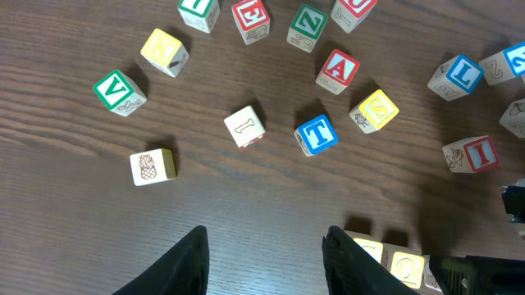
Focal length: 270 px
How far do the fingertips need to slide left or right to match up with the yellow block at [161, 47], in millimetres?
99 millimetres left

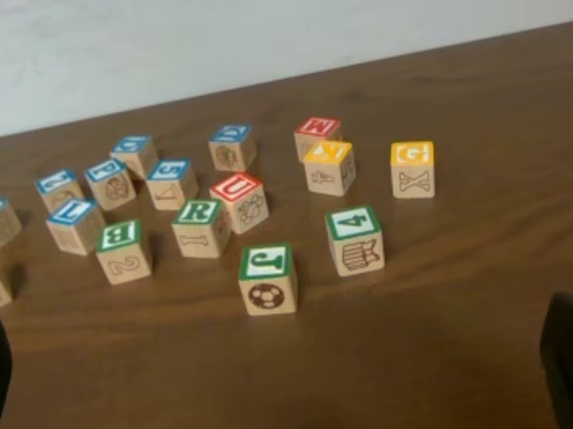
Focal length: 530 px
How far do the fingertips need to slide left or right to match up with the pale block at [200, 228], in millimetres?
44 millimetres left

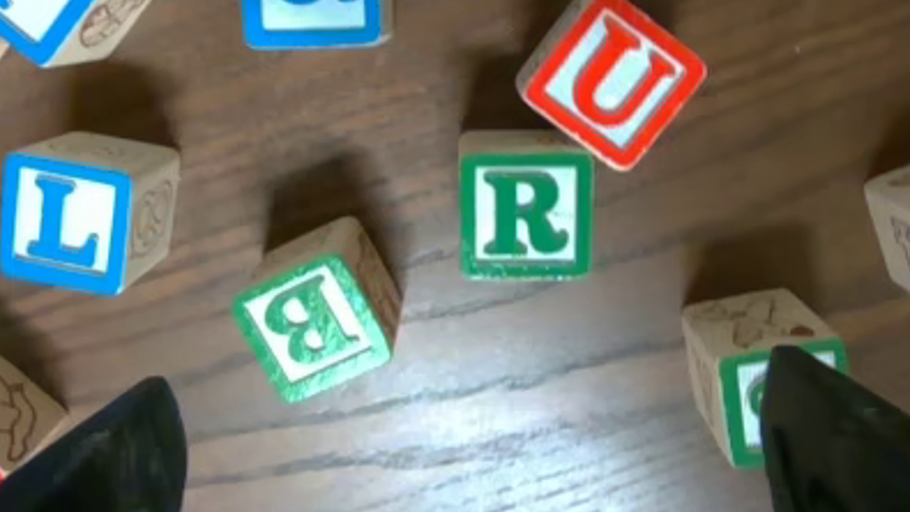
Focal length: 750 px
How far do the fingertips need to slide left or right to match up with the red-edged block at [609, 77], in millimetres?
34 millimetres right

